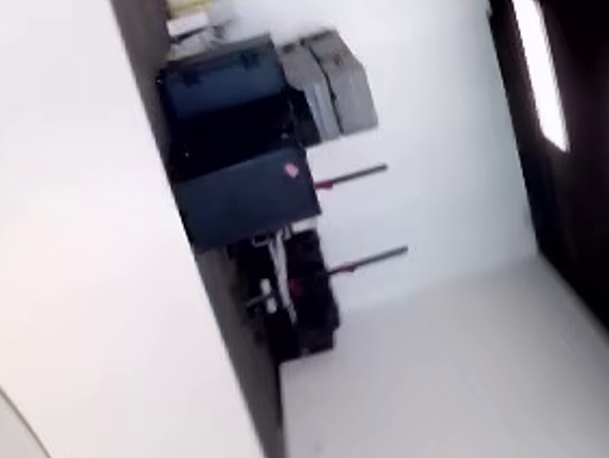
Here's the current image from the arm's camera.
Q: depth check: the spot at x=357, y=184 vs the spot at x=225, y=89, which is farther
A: The spot at x=357, y=184.
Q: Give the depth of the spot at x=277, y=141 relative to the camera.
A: 4.33 m.
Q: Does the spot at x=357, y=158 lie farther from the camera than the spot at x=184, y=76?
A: Yes.
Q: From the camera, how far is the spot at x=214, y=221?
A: 4.38 m.
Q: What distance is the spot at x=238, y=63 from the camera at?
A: 4.79 m.
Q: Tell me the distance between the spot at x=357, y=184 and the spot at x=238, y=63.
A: 1.24 m.
